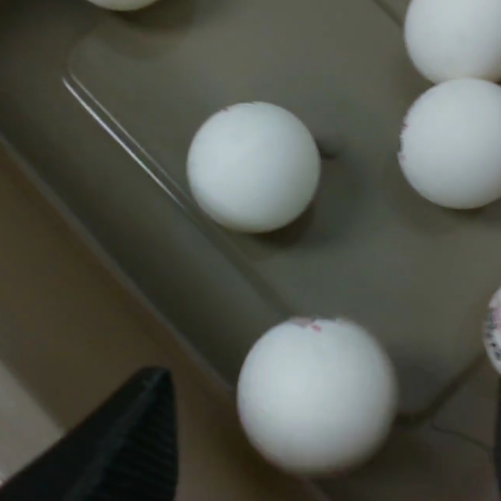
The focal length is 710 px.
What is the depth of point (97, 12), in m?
0.24
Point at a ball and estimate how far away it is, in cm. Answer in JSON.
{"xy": [317, 392], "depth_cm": 17.6}
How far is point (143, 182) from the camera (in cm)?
23.3
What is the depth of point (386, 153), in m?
0.24
